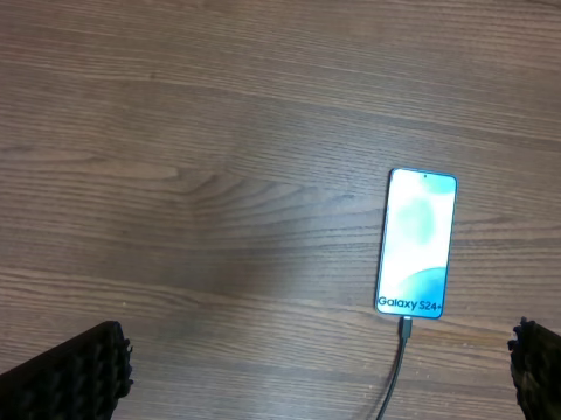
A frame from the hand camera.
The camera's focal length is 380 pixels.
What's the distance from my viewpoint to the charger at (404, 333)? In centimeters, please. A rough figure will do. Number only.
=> 40
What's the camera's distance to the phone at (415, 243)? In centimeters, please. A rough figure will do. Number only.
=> 40
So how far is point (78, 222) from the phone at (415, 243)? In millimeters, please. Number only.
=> 350
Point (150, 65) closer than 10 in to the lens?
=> Nope
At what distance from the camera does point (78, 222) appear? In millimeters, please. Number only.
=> 400
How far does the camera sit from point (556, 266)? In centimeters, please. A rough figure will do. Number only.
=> 41
